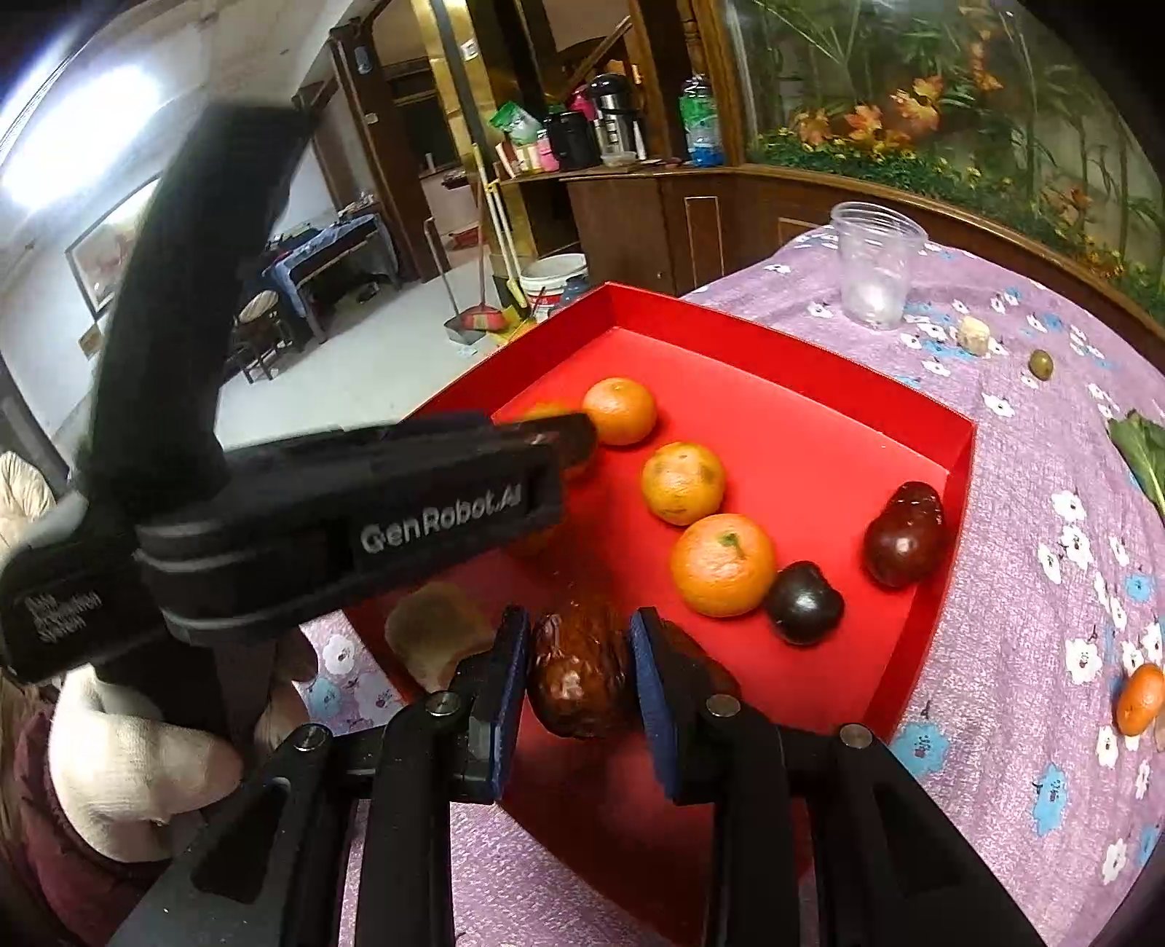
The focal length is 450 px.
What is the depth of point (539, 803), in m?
0.121
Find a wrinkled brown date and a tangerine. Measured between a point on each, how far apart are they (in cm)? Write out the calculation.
Wrinkled brown date: pixel (903, 544), depth ≈ 12.7 cm
Tangerine: pixel (721, 560), depth ≈ 13.6 cm
Difference across the image ≈ 7.0 cm
Depth difference = 13.6 − 12.7 = 0.9 cm
Total distance = √(difference across the image² + depth difference²) = √(7.0² + 0.9²) = 7.1 cm
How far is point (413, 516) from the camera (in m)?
0.068
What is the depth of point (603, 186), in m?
1.217
